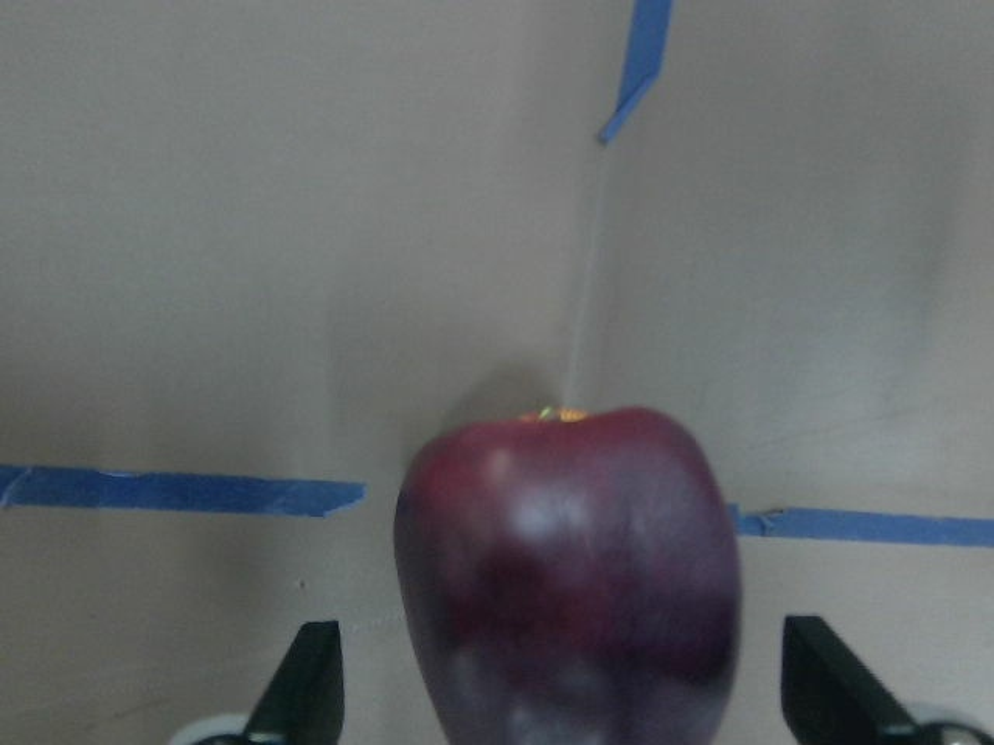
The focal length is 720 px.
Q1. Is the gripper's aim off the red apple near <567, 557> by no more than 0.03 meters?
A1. Yes.

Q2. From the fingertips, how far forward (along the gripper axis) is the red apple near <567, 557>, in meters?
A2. 0.008 meters.

